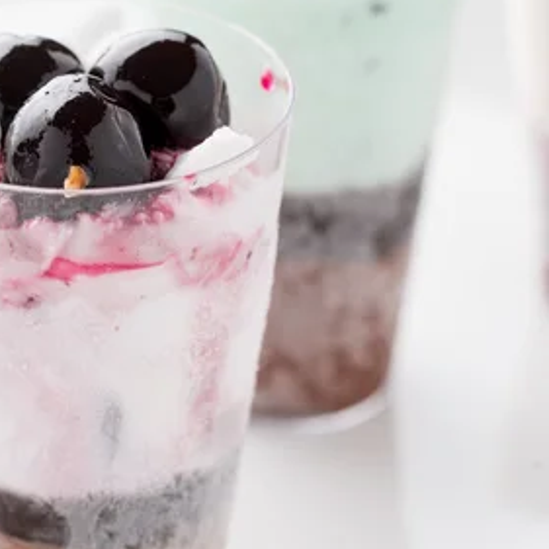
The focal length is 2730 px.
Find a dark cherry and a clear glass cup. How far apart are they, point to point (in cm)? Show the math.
Dark cherry: pixel (75, 139), depth ≈ 34.5 cm
Clear glass cup: pixel (79, 380), depth ≈ 35.6 cm
Gap across the image ≈ 3.1 cm
Depth gap = 35.6 − 34.5 = 1.1 cm
Straight-line distance = √(gap across the image² + depth gap²) = √(3.1² + 1.1²) = 3.3 cm
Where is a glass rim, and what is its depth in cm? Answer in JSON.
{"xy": [53, 192], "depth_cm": 34.4}
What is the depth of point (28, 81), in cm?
36.2
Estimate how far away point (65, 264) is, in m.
0.348
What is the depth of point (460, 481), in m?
0.447
